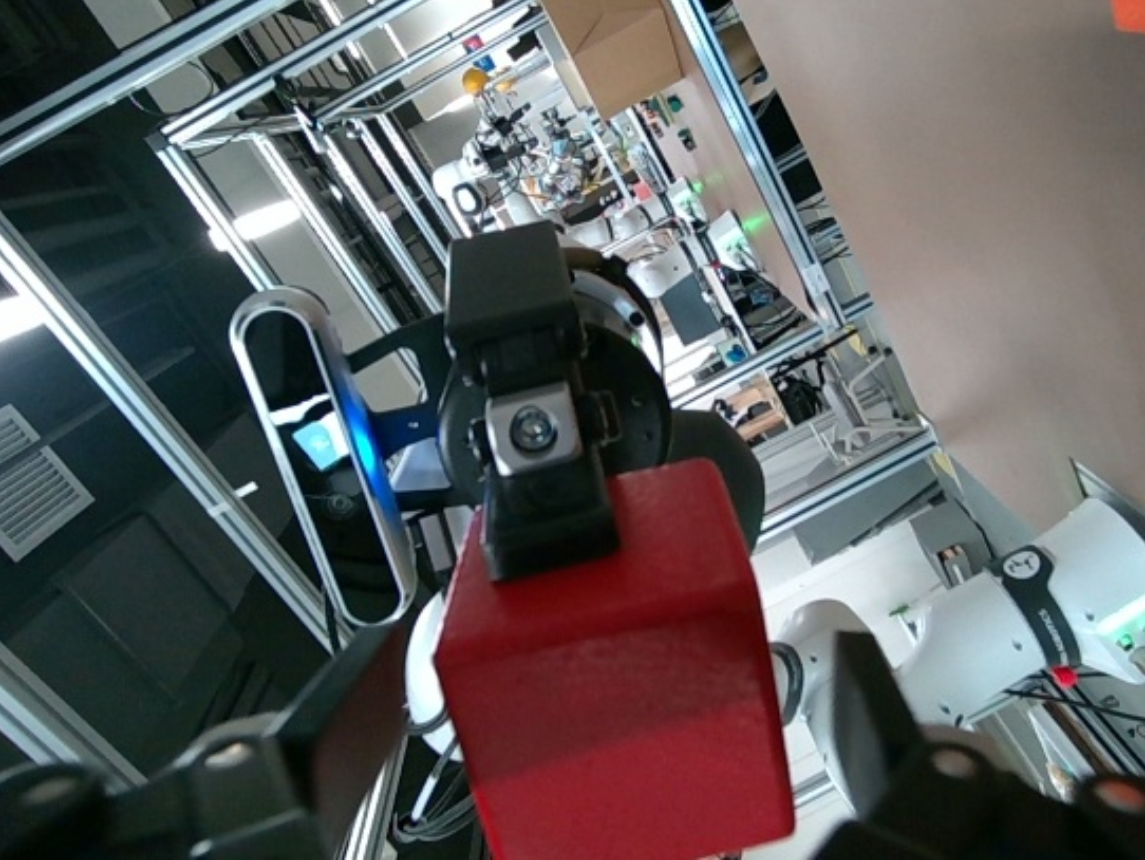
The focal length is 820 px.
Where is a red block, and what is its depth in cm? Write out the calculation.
Location: (609, 685)
Edges: (452, 714), (765, 642)
Span in the image = sqrt((765 - 452)**2 + (714 - 642)**2) = 321 px
Physical span ~ 5.2 cm
Depth = focal length * physical span / span in the image = 820 * 5.2 / 321 = 13.3 cm
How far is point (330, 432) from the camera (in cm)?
28.2
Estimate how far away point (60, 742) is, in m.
0.908
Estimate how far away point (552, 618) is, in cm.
13.2
